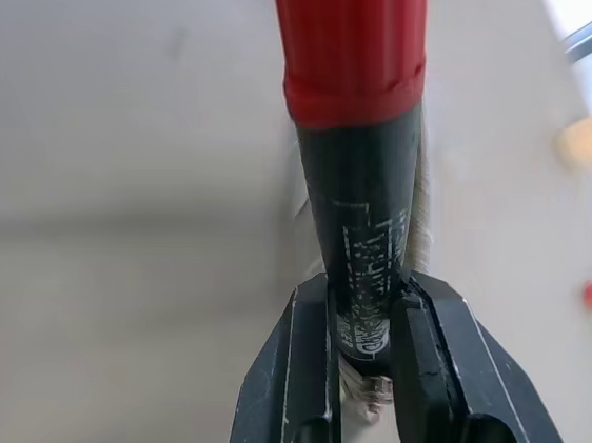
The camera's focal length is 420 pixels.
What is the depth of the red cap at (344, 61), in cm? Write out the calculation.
True size ≈ 1.8 cm
Edge pixels: (284, 61), (425, 61)
Apparent size = 425 - 284 = 141 px
Distance = focal length × true size / apparent size = 420 × 1.8 / 141 = 5.4 cm
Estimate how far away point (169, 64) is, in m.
0.215
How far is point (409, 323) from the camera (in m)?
0.073
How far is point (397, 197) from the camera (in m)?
0.063
